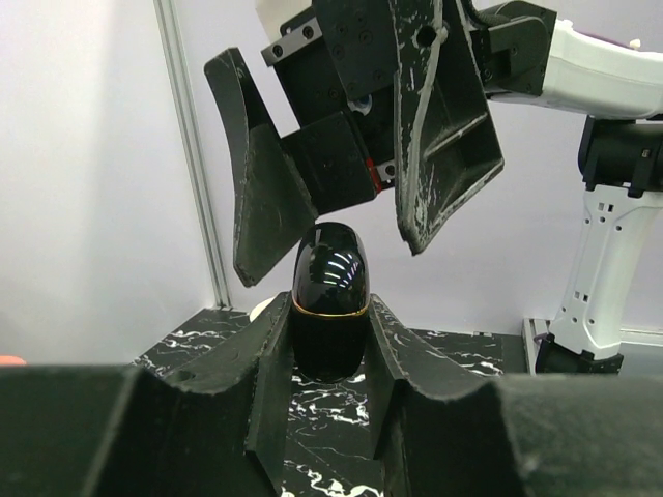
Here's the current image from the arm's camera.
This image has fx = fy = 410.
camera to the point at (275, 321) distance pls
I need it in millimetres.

112 mm

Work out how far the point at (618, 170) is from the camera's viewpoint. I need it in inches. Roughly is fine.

16 in

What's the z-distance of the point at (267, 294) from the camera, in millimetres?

1034 mm

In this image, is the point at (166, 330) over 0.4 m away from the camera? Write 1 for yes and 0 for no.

1

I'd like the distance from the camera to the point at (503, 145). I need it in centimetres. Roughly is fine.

74 cm

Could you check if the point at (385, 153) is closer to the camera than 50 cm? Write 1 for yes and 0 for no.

1

